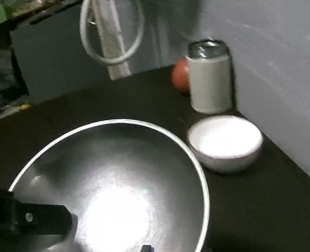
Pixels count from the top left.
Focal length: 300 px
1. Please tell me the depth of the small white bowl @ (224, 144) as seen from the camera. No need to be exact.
~0.38 m
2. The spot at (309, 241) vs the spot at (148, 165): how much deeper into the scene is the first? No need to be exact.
~0.07 m
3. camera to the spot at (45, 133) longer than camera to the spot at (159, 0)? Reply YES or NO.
NO
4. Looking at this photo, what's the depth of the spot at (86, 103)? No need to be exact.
~0.60 m
